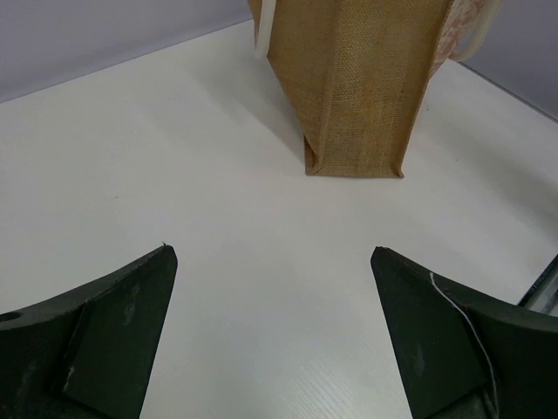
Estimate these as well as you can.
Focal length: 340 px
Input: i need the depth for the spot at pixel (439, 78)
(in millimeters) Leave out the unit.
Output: 662
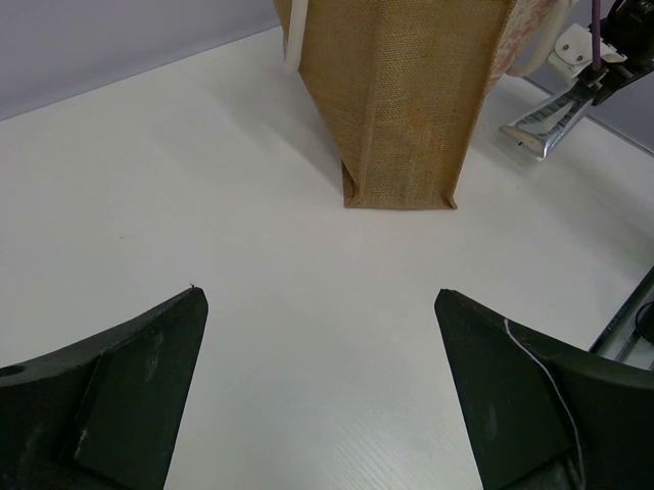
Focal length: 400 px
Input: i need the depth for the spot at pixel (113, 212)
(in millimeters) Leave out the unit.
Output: 461
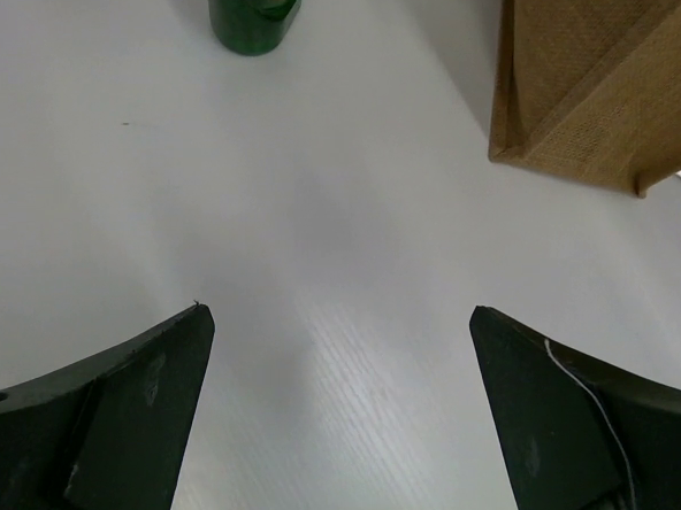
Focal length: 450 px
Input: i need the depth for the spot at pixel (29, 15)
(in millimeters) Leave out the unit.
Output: 298
